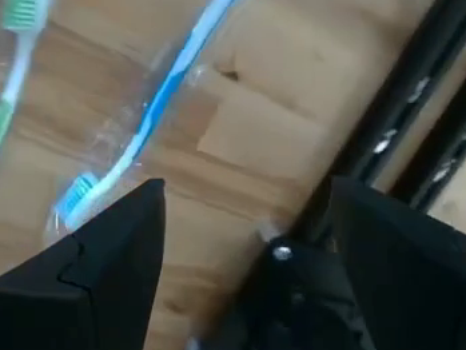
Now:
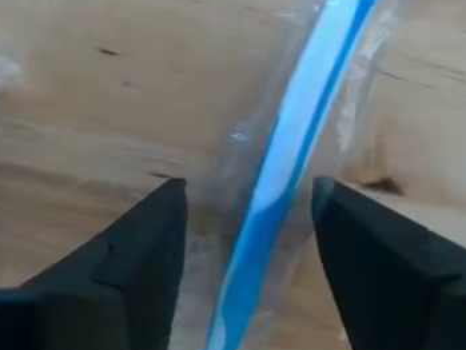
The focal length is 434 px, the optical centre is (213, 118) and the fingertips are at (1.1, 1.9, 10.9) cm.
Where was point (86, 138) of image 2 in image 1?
[98, 20]
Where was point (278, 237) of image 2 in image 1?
[178, 89]
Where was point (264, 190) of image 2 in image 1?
[177, 65]
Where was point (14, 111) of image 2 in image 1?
out of view
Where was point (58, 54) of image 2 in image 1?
out of view
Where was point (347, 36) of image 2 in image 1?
[230, 0]
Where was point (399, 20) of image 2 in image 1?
out of view
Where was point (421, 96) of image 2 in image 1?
[257, 37]
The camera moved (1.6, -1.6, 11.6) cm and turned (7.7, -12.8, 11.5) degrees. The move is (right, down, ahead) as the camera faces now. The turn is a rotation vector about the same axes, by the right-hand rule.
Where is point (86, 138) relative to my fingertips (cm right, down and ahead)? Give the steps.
In image 1: (98, 20)
Lens distortion: small
With the camera's turn undone = (98, 20) rotated by (-7.7, 12.8, -11.5) degrees = (188, 96)
Disparity in x = 188 - 86 = 102 px
Pixels from centre = 188 - 213 = -25 px
Depth = (focal length × move right - pixels from centre × move ahead) / disparity = (434 × 1.6 - (-25) × 11.6) / 102 = (694.4 - (-290)) / 102 = 984.4 / 102 = 9.7 cm
Right of the camera = (x - centre x) × depth / focal length = (86 - 213) × 9.7 / 434 = -2.8 cm
Down from the camera = (y - centre y) × depth / focal length = (138 - 118) × 9.7 / 434 = 0.4 cm
Offset = (right, down, depth) - fingertips = (-2.8, 0.4, 9.7) - (1.1, 1.9, 10.9) = (-3.9, -1.5, -1.2) cm
If I closed now, would that point be between the fingertips? maybe
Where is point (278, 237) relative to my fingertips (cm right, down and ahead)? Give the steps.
In image 1: (178, 89)
Lens distortion: small
With the camera's turn undone = (178, 89) rotated by (-7.7, 12.8, -11.5) degrees = (276, 145)
Disparity in y = 145 - 237 = -92 px
Pixels from centre = 145 - 118 = 27 px
Depth = (focal length × move down - pixels from centre × move ahead) / disparity = (434 × (-1.6) - 27 × 11.6) / (-92) = (-694.4 - 313.2) / (-92) = -1007.6 / (-92) = 11.0 cm
Right of the camera = (x - centre x) × depth / focal length = (278 - 213) × 11.0 / 434 = 1.6 cm
Down from the camera = (y - centre y) × depth / focal length = (237 - 118) × 11.0 / 434 = 3.0 cm
Offset = (right, down, depth) - fingertips = (1.6, 3.0, 11.0) - (1.1, 1.9, 10.9) = (0.5, 1.1, 0.1) cm
If I closed now, would that point be between the fingertips? maybe
